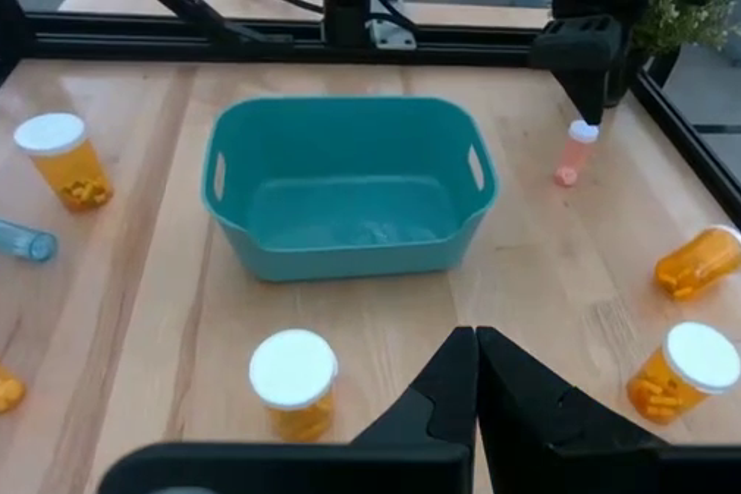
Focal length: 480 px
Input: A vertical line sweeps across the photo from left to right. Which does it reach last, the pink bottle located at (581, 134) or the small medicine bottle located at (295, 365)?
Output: the pink bottle
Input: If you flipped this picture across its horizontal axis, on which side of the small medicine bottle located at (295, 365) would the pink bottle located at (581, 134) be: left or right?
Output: right
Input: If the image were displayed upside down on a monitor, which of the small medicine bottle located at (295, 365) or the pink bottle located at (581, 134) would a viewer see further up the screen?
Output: the small medicine bottle
